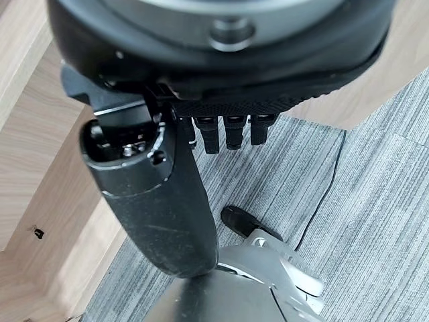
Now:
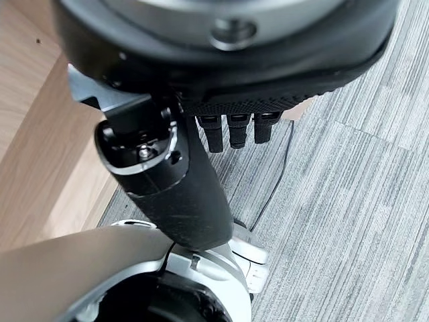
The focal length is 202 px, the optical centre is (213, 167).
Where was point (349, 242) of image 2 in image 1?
[400, 269]
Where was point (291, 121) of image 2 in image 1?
[343, 131]
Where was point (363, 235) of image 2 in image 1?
[418, 263]
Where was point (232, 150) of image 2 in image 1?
[273, 157]
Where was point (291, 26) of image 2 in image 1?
on the gripper
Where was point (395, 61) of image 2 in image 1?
out of view
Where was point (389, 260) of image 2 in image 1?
out of view
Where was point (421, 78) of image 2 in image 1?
out of view
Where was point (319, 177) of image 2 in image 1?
[370, 194]
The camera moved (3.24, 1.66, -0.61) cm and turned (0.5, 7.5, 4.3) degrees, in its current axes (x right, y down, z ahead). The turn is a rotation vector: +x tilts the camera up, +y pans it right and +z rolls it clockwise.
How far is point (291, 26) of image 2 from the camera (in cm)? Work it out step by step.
Same point in image 1: it moves with the camera, so can't triangulate
Estimated depth ≈ 4.3 cm
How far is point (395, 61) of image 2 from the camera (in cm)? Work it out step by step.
Same point in image 1: out of view, so can't triangulate
Estimated depth ≈ 53.4 cm
